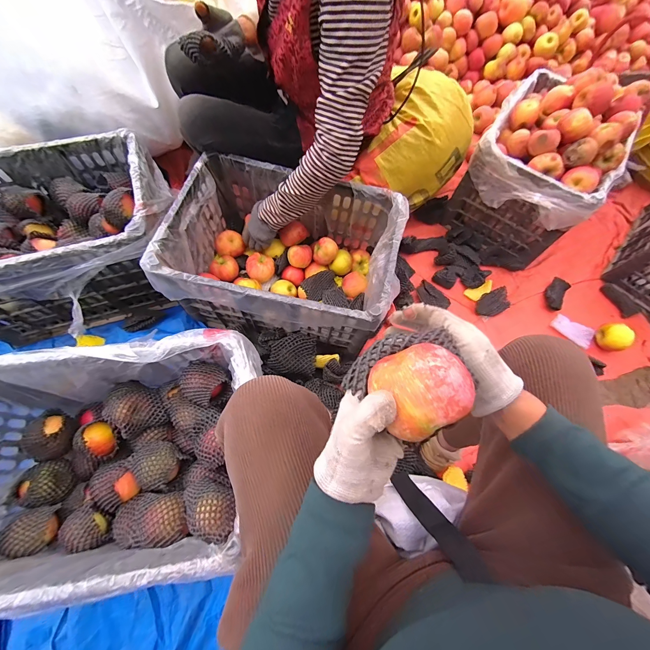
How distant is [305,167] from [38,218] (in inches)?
26.93

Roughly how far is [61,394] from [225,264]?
1.469 feet

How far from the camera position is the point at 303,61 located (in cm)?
55.7

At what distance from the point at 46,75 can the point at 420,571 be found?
122.6cm

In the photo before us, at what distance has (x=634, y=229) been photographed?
1121 millimetres

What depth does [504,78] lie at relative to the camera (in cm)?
124.6

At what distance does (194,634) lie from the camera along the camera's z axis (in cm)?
56.0

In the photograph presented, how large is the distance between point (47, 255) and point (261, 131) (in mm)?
522

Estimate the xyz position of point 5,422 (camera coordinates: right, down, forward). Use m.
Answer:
(-0.614, 0.188, 0.578)

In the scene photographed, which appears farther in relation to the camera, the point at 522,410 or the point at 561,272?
the point at 561,272

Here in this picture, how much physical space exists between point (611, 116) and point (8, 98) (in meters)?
1.542

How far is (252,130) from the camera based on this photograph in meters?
0.703

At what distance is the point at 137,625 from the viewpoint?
0.570m

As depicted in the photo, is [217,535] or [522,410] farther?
[217,535]

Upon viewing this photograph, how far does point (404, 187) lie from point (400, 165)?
0.249 ft

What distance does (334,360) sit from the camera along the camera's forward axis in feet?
2.362

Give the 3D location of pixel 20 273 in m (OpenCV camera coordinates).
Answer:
(-0.605, -0.103, 0.597)

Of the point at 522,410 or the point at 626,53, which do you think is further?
the point at 626,53

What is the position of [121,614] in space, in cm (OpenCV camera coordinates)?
(-39.1, 55.6, 57.2)

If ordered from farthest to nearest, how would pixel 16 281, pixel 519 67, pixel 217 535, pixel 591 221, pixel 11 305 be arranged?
pixel 519 67, pixel 591 221, pixel 11 305, pixel 16 281, pixel 217 535

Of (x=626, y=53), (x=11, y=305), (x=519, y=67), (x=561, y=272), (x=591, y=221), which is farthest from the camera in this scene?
(x=626, y=53)

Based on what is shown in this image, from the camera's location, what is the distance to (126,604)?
1.885 feet

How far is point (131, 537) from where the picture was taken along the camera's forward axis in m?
0.508
